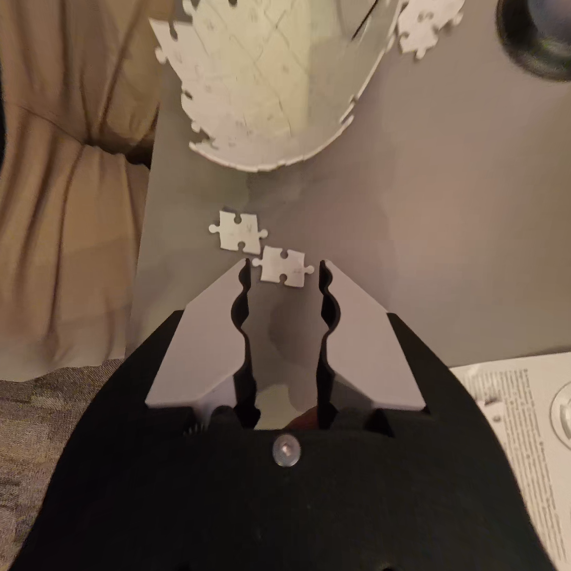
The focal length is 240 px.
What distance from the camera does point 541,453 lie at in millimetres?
162

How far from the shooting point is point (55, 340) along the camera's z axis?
21.7cm

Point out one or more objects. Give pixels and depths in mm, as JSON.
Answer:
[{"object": "printed white sheet", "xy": [509, 432], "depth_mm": 163}, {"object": "tan cloth", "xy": [68, 185], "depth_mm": 214}, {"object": "grey table", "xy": [401, 216], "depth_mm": 169}]

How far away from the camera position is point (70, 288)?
211 mm

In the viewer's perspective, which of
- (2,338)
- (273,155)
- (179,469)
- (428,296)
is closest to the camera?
(179,469)

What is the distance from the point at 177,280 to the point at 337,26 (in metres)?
0.184

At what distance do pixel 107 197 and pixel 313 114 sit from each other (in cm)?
19.6

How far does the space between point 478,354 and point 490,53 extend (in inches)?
8.38

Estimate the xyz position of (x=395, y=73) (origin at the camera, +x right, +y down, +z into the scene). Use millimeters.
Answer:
(79, -152, 171)

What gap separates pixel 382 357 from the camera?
0.247 ft

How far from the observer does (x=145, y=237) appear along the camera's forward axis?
0.173 metres

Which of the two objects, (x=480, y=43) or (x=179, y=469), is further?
(x=480, y=43)

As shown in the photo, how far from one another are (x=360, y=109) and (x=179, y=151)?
13.4 centimetres

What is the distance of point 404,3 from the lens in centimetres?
16.9

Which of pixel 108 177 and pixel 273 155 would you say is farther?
pixel 108 177

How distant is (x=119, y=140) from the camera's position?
0.278 m

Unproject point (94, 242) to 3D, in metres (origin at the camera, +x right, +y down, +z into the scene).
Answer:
(-0.169, -0.038, 0.213)

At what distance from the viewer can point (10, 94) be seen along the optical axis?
7.43 inches
